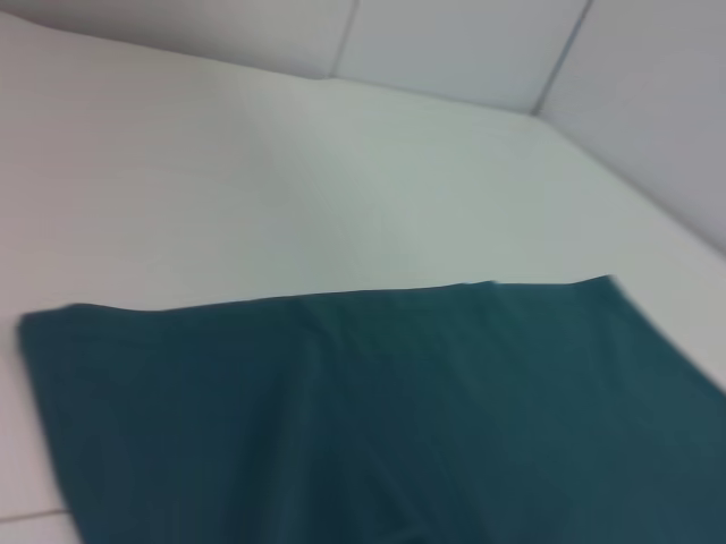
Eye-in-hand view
Tell me the distance between the camera and the shirt at column 376, row 418. [mm] ~401mm
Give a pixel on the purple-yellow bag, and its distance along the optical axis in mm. I can't tell, because I don't see any purple-yellow bag.
What is the distance between the camera and the desk at column 284, row 183? [mm] ~608mm
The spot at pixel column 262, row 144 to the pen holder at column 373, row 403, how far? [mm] I can't find the pen holder in this picture.
Please determine how far apart the spot at pixel column 62, row 393 and the spot at pixel column 317, row 92 are. [mm] ~578mm
Is the gap between the camera and the spot at pixel column 109, row 70 smaller than 1600mm? yep
